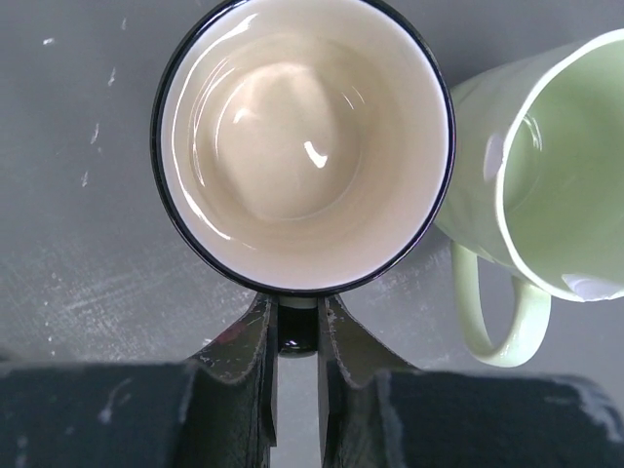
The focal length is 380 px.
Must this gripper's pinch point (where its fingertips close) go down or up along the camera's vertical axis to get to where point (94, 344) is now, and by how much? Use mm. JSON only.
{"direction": "down", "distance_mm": 38}

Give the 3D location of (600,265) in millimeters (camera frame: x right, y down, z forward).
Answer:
(112, 11, 146)

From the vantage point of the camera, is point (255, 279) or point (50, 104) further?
point (50, 104)

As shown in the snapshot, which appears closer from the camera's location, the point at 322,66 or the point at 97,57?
the point at 322,66

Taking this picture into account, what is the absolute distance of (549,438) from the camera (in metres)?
0.030

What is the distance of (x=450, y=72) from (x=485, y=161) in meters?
0.096

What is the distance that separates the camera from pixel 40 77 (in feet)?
0.564

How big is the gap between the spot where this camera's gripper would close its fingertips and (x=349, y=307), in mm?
77

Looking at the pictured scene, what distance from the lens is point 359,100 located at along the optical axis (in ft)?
0.430

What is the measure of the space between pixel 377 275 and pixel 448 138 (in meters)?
0.046

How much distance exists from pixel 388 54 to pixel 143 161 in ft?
0.424

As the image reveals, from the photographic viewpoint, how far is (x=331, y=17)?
0.108m

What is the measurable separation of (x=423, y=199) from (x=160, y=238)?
0.137 m

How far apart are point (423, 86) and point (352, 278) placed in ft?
0.201

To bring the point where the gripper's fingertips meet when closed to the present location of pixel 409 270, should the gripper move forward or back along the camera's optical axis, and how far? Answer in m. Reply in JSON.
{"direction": "forward", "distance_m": 0.070}

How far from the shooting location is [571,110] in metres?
0.173

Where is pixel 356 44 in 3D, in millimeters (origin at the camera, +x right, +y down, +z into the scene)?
(13, -58, 115)

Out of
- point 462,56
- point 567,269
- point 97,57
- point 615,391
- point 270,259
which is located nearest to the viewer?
point 270,259

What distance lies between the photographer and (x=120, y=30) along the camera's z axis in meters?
0.172

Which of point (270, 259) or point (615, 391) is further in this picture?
point (615, 391)

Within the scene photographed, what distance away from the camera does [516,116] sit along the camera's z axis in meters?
0.114

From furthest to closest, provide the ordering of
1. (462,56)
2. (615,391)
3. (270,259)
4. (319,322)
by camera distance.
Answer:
(615,391) → (462,56) → (270,259) → (319,322)

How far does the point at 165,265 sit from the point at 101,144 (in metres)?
0.066

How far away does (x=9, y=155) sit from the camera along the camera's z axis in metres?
0.177

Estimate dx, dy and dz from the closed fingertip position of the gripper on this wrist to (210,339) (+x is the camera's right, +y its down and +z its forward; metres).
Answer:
(-0.053, 0.037, 0.063)

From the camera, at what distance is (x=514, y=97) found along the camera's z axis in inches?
4.68

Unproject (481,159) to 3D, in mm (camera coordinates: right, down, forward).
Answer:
(56, -26, 125)
